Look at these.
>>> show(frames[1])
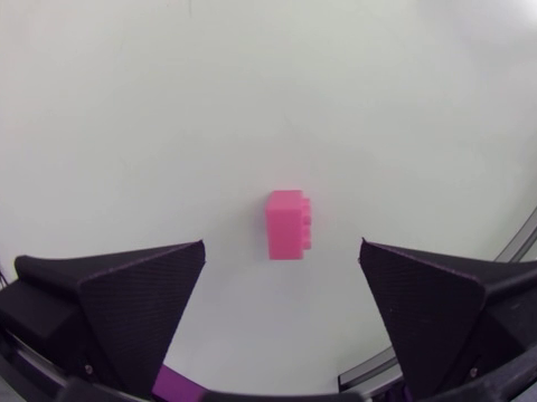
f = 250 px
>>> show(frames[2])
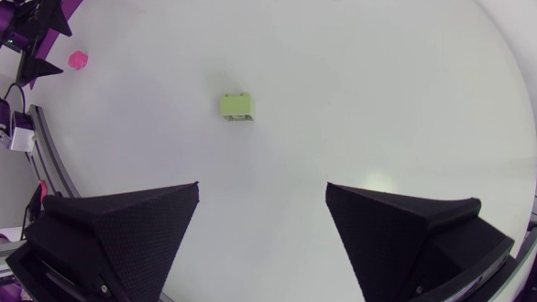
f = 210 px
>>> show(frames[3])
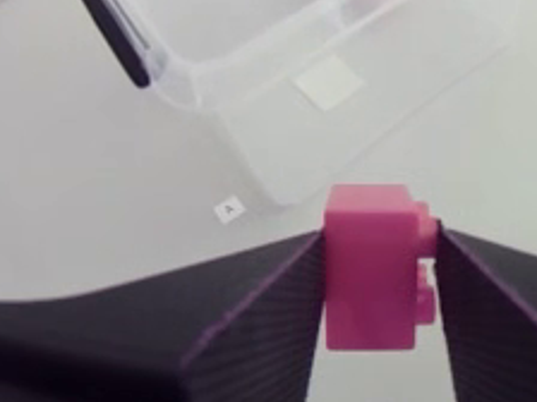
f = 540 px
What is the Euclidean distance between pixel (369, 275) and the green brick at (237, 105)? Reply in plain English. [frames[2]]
distance from pixel (369, 275) to the green brick at (237, 105) is roughly 6.8 inches
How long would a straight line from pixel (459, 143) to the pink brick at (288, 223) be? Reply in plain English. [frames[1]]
distance from pixel (459, 143) to the pink brick at (288, 223) is roughly 5.0 inches
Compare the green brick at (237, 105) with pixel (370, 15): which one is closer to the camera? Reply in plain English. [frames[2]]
Depth-wise, of the green brick at (237, 105) and pixel (370, 15), the nearer is the green brick at (237, 105).
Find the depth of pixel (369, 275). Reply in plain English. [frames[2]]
Measured from the camera, pixel (369, 275) is 2.7 inches away.
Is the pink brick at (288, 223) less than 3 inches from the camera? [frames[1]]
nope
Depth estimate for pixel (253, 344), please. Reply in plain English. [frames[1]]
Pixel (253, 344) has a depth from the camera of 8.5 inches.
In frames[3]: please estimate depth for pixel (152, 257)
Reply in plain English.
The distance from the camera to pixel (152, 257) is 14.5 inches.
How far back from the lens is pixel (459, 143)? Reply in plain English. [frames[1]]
Looking through the camera, pixel (459, 143) is about 5.2 inches away.
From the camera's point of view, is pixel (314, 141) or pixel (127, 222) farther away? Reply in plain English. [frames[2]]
Of pixel (127, 222) and pixel (314, 141), the more distant from the viewpoint is pixel (314, 141).
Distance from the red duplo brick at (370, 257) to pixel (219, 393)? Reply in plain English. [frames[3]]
The actual distance between pixel (219, 393) and the red duplo brick at (370, 257) is close to 2.5 inches.
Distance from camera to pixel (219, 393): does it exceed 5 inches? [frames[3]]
nope
